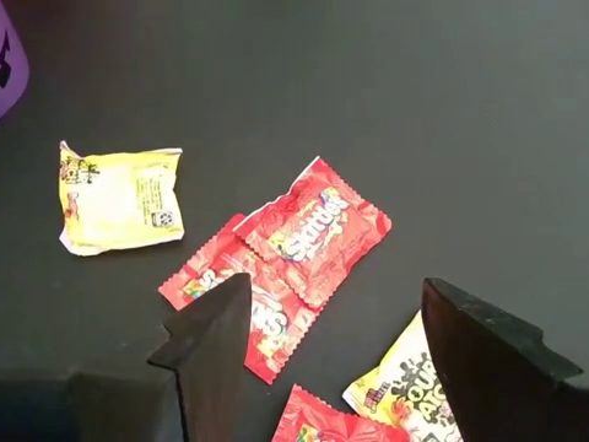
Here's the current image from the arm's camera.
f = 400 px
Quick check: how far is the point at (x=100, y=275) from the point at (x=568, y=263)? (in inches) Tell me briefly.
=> The 3D distance between the point at (x=100, y=275) and the point at (x=568, y=263) comes to 12.2 inches.
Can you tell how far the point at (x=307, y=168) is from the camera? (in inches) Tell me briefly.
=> Seen from the camera, the point at (x=307, y=168) lies at a depth of 11.0 inches.
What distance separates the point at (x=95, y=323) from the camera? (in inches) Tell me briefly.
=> From where the picture was taken, the point at (x=95, y=323) is about 9.0 inches away.
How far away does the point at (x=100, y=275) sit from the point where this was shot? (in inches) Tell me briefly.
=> Looking through the camera, the point at (x=100, y=275) is about 9.4 inches away.
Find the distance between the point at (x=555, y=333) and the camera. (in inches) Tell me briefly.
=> Relative to the camera, the point at (x=555, y=333) sits at a depth of 9.8 inches.
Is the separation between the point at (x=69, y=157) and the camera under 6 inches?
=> no
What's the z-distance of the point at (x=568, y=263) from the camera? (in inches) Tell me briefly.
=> The point at (x=568, y=263) appears at a camera distance of 10.7 inches.
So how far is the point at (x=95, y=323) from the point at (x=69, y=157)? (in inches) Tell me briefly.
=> The distance from the point at (x=95, y=323) to the point at (x=69, y=157) is 4.1 inches.
